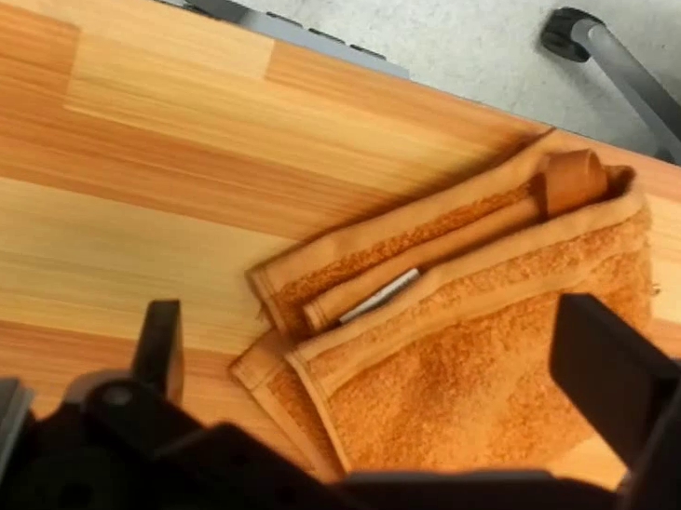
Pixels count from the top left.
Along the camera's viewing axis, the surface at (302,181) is 0.279 m out.
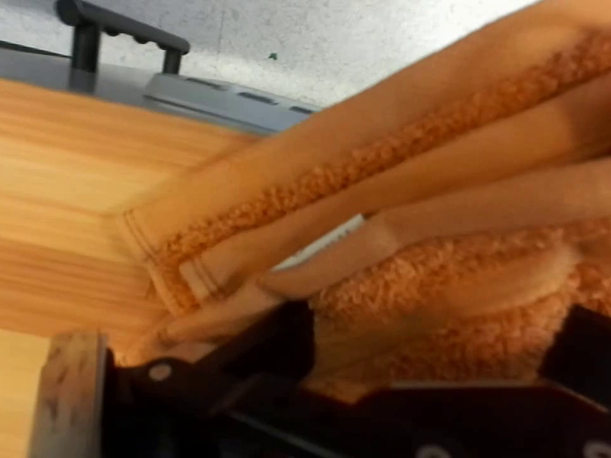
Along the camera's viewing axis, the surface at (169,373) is 0.095 m out.
